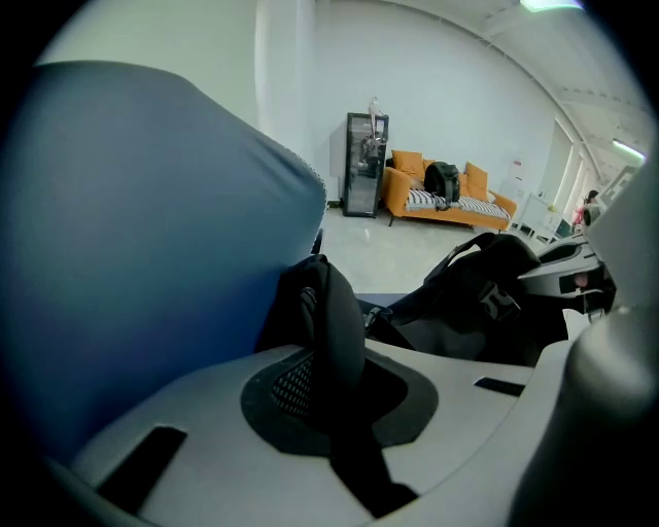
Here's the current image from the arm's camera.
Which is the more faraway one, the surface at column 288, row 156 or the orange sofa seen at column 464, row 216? the orange sofa seen at column 464, row 216
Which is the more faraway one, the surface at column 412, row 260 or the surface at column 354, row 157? the surface at column 354, row 157
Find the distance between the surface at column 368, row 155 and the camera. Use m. 1.26 m
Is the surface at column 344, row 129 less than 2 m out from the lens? yes
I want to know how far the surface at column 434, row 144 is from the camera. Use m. 1.34 m
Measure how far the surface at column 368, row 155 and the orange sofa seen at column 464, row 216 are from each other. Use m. 1.16 m
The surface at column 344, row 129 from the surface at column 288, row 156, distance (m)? 1.73 m
